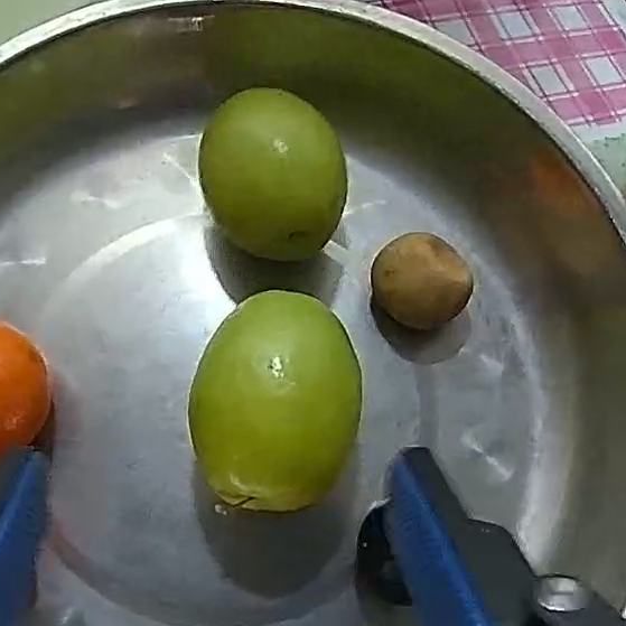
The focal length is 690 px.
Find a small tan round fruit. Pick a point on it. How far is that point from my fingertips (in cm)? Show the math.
Where the fingertips would meet: pixel (218, 474), depth ≈ 12.9 cm
Small tan round fruit: pixel (423, 280), depth ≈ 16.8 cm
Forward = object depth - fingertip depth = 16.8 - 12.9 = 3.9 cm
Right of the fingertips ≈ 5.2 cm
Down from the fingertips ≈ -3.8 cm
Straight-line distance = √(forward² + right² + down²) = √(3.9² + 5.2² + (-3.8)²) = 7.5 cm
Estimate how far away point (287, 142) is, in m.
0.17
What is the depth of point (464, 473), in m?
0.17
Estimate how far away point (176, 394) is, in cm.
18.3
